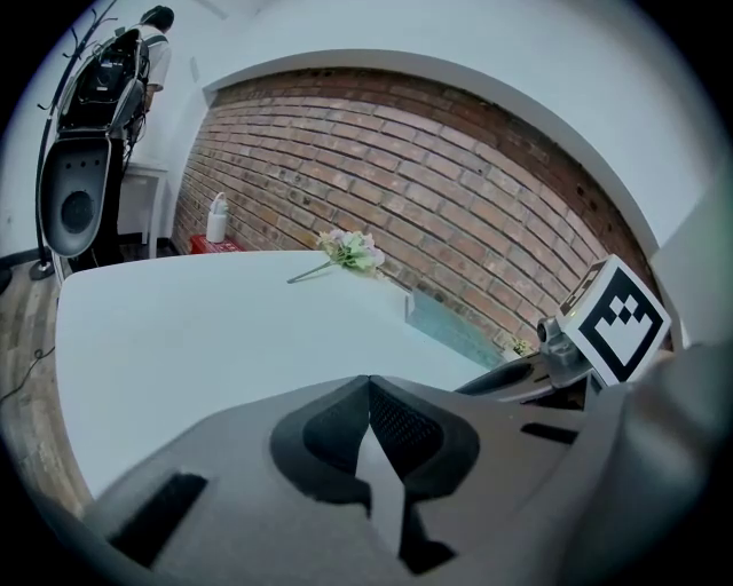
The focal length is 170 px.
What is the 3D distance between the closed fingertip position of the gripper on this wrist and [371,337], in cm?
11.4

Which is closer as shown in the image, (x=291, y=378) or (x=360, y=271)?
(x=291, y=378)

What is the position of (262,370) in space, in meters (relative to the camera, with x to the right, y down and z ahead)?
(-0.077, 0.058, 0.111)

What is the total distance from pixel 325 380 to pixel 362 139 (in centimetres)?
68.7

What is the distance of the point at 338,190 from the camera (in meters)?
0.535

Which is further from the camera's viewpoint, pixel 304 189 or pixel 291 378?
pixel 304 189

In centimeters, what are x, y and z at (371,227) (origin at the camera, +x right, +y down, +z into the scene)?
(1.6, -20.7, 52.9)

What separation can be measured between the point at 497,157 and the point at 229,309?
72.0cm

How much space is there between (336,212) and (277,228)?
0.270 m

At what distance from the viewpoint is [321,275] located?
12.45 inches

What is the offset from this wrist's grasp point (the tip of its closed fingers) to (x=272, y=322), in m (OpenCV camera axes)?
(-0.102, -0.023, 0.048)

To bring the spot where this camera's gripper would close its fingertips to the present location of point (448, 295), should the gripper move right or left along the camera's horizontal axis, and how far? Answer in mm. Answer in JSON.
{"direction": "right", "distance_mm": 244}

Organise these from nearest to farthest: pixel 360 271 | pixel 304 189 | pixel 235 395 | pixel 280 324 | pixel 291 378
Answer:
pixel 235 395, pixel 291 378, pixel 280 324, pixel 360 271, pixel 304 189

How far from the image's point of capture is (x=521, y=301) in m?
0.435

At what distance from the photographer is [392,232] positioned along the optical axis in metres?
0.515

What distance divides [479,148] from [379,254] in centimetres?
46.8

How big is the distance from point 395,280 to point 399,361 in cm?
36.3

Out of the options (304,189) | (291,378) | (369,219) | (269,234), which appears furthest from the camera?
(269,234)

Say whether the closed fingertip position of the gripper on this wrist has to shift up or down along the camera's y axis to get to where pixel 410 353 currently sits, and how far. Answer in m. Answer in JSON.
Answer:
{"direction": "down", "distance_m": 0.033}

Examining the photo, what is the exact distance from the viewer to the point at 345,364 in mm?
160

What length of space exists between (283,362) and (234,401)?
0.050 meters

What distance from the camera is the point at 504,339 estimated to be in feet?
1.545

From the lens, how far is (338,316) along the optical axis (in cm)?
22.8

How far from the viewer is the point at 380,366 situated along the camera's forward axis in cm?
18.0

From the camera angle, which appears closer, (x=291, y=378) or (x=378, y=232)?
(x=291, y=378)

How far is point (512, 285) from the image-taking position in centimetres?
43.6

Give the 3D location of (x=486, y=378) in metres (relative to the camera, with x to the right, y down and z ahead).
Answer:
(0.129, 0.093, 0.153)
